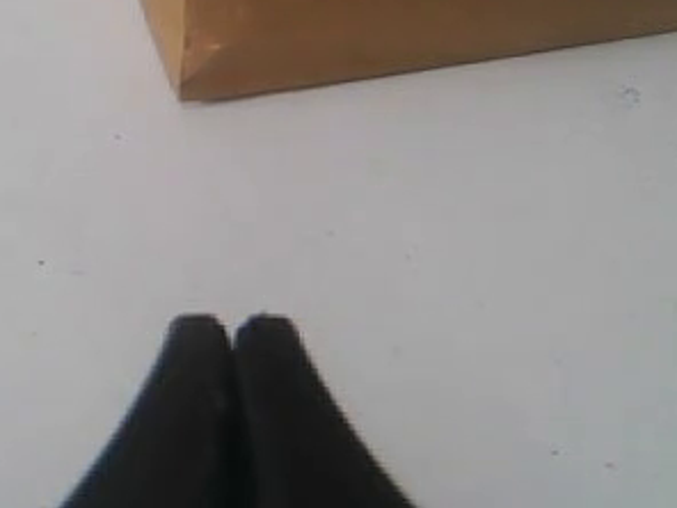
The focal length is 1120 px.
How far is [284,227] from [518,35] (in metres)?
0.110

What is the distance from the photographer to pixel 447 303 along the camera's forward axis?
1.007 feet

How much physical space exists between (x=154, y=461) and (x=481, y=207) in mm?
252

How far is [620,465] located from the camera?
28.1 cm

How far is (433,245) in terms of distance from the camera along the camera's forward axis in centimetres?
32.0

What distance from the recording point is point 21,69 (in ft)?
1.143

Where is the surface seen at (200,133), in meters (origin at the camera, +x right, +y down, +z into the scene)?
(-0.042, -0.036, 0.339)

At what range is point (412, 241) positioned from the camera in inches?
12.58

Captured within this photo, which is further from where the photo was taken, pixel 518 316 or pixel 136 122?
pixel 136 122

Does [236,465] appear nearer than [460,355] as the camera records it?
Yes

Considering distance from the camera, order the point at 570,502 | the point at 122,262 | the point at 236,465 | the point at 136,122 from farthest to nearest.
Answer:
1. the point at 136,122
2. the point at 122,262
3. the point at 570,502
4. the point at 236,465

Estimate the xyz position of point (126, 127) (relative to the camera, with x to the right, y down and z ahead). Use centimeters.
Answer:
(-6.4, -3.8, 33.7)

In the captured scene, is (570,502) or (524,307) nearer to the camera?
(570,502)

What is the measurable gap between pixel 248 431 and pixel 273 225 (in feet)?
0.737

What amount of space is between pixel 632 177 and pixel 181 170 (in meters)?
0.134

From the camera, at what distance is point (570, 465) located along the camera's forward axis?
27.9 cm

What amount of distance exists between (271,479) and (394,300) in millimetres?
218

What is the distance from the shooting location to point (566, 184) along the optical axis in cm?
34.2

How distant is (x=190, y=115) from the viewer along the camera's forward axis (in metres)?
0.344

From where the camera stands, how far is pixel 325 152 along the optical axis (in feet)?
1.115

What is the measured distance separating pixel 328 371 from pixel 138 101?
11.2cm

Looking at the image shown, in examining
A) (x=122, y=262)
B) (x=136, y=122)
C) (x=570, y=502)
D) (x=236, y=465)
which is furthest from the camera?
(x=136, y=122)

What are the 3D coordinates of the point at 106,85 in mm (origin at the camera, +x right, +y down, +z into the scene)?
(-73, -53, 348)
